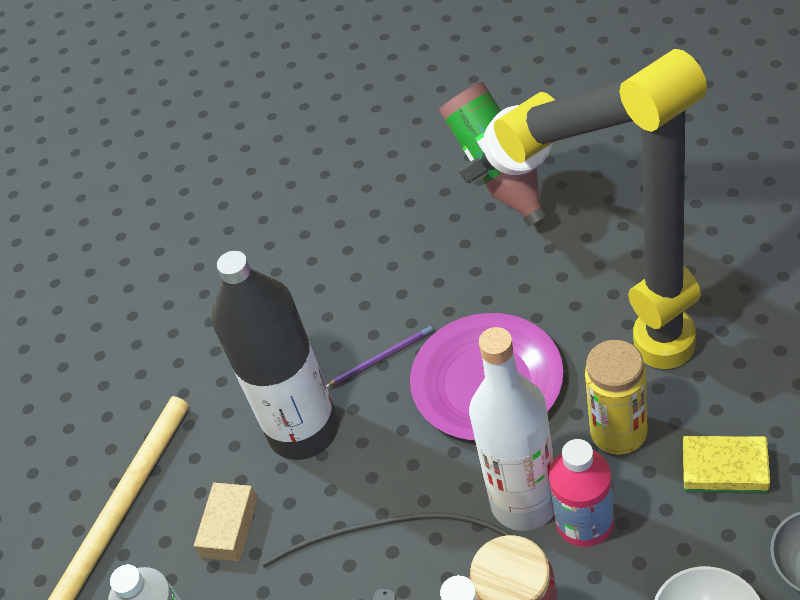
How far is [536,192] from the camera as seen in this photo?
5.108 ft

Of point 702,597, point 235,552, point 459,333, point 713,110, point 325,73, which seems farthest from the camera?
point 325,73

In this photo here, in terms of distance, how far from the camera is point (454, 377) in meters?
1.49

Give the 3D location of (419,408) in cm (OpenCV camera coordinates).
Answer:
(2.3, 12.6, 144.9)

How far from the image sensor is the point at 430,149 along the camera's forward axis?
1.73m

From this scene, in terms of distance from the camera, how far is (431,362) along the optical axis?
1.49 meters

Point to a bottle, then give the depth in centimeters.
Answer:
[470,131], 154.0 centimeters

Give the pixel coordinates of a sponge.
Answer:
(726, 464)

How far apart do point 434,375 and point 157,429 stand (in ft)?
1.10

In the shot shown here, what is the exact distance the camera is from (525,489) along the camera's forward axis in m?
1.28

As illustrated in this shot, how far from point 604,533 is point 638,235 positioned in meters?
0.42

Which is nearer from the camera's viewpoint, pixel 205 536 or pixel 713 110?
pixel 205 536

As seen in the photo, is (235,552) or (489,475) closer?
(489,475)

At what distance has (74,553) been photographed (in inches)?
56.26

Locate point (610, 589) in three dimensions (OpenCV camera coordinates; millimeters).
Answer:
(218, 300, 1295)

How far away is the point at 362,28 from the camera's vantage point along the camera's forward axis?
1.92 metres

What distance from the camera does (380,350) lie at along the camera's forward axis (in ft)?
5.03

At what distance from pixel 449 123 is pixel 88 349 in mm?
547

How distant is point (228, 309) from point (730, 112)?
78.9cm
